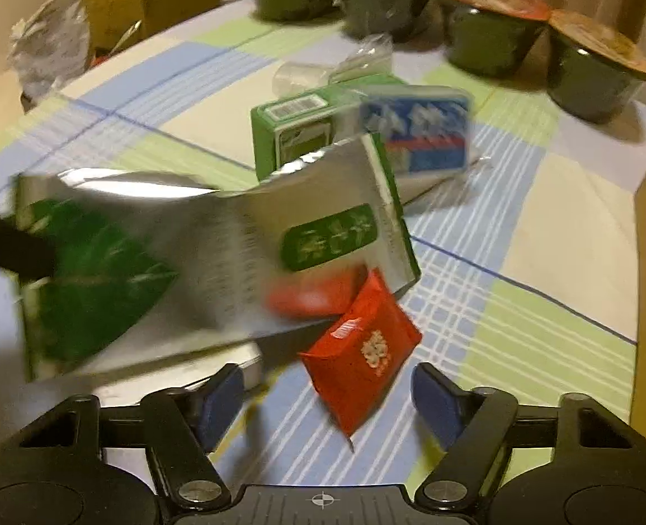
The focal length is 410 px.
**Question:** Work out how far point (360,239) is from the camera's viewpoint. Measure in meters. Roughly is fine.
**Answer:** 0.19 meters

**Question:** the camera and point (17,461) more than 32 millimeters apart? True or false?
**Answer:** true

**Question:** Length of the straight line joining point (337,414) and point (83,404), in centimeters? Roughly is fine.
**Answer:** 11 centimeters

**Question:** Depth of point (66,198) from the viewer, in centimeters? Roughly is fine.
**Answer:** 12 centimeters

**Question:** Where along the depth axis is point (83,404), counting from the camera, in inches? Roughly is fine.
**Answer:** 3 inches

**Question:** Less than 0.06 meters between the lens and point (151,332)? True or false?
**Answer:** false

